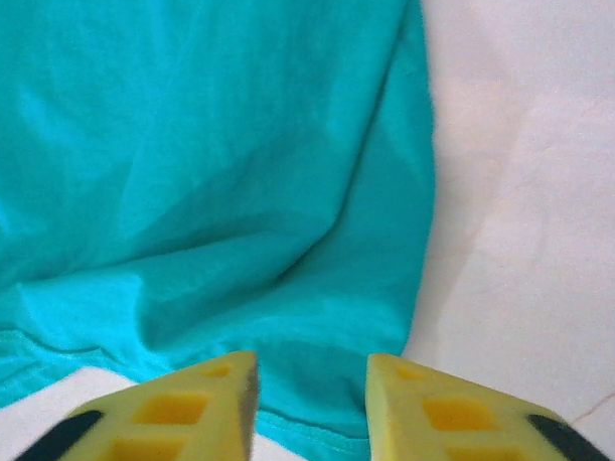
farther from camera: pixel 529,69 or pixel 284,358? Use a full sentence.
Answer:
Of pixel 529,69 and pixel 284,358, the camera is farther from pixel 284,358.
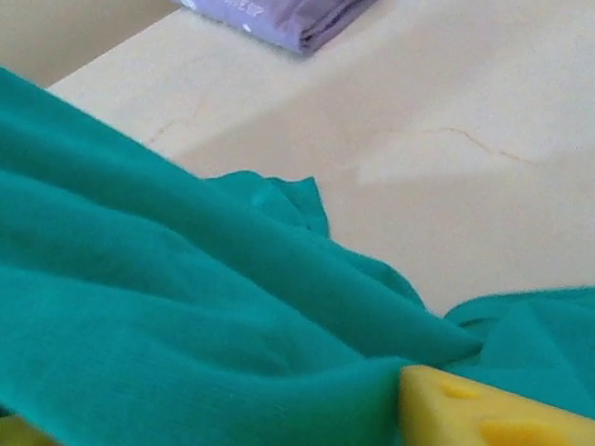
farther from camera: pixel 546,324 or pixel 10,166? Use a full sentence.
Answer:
Of pixel 546,324 and pixel 10,166, the camera is farther from pixel 546,324.
